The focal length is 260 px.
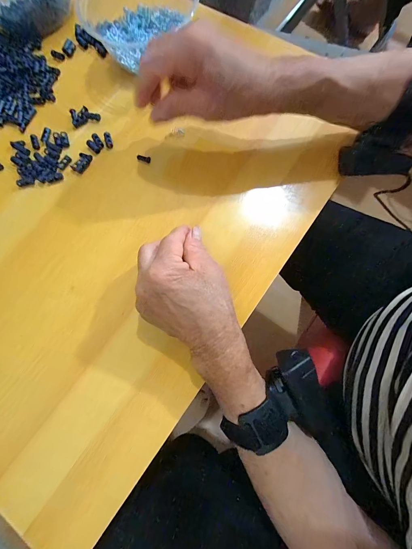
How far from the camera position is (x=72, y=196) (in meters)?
0.303

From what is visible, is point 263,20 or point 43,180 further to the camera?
point 263,20

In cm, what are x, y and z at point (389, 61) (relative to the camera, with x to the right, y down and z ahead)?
(15.8, -18.3, 22.3)

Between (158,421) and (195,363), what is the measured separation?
0.069m

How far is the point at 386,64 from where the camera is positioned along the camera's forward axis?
22.4 cm

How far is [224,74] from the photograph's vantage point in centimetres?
21.8

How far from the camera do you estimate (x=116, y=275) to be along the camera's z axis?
0.279 metres

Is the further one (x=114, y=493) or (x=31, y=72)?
(x=31, y=72)

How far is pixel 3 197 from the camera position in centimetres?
31.0

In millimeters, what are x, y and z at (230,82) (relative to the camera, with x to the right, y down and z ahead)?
(21, -165, 222)

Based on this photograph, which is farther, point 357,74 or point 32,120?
point 32,120

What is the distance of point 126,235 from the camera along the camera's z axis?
0.290 metres

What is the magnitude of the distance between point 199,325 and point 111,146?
0.818 feet

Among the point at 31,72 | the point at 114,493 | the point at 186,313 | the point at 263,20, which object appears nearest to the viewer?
the point at 186,313

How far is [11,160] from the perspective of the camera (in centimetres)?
31.5

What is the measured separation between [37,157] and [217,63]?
0.785 feet

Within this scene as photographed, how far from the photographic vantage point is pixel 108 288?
0.277 m

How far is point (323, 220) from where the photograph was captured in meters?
0.416

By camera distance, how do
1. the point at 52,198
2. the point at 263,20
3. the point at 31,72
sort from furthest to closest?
the point at 263,20 > the point at 31,72 > the point at 52,198

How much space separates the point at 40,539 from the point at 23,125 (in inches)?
17.31

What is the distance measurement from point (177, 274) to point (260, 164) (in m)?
0.190

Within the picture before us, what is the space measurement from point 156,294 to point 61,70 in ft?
1.188

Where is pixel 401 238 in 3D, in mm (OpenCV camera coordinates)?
(284, -52, 377)
